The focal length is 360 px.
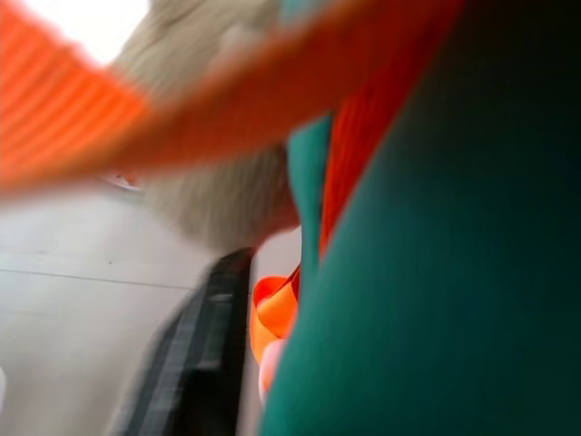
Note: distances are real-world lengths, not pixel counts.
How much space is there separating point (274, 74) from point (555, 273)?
78 millimetres

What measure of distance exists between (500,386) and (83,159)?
11.0cm

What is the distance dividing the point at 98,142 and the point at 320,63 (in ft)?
0.20

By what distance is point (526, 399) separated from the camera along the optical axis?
0.206 ft

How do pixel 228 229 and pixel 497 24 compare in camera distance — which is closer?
pixel 497 24

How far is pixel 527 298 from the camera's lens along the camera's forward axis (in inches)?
2.53

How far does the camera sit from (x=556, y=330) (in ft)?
0.20

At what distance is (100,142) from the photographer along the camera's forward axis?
91 mm

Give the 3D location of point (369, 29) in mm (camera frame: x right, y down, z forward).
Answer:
(20, -44, 84)

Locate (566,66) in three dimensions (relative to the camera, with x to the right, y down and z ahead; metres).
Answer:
(0.051, -0.027, 0.064)

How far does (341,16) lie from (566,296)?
7.6 cm

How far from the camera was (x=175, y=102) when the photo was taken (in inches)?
3.68

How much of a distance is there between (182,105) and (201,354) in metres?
0.06

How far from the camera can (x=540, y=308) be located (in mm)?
63

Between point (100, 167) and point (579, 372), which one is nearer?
point (579, 372)

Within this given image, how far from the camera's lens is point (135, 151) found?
8.9 cm

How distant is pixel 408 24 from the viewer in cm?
8.0

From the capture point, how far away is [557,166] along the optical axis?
6.4 centimetres

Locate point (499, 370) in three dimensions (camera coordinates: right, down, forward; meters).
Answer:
(0.040, 0.028, 0.065)

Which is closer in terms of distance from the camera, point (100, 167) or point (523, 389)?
point (523, 389)
